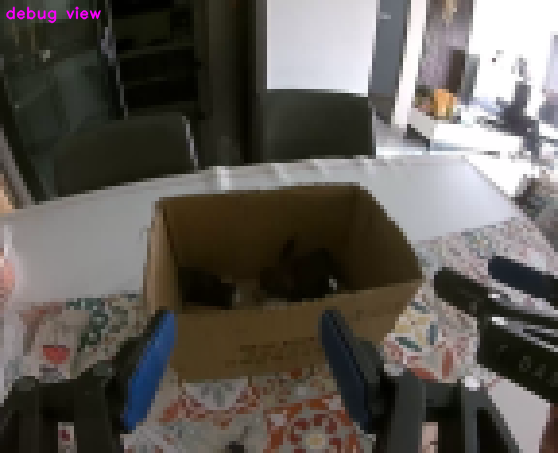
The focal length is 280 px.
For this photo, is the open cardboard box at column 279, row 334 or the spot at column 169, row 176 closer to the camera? open cardboard box at column 279, row 334
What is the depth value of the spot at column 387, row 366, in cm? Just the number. 7.6
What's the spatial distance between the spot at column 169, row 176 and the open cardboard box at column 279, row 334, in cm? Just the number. 50.0
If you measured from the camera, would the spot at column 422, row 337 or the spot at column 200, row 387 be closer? spot at column 200, row 387
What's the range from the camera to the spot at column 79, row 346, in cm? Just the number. 28.5
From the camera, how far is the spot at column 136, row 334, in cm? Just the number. 31.4
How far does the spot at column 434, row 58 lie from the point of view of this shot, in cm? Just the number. 211.6
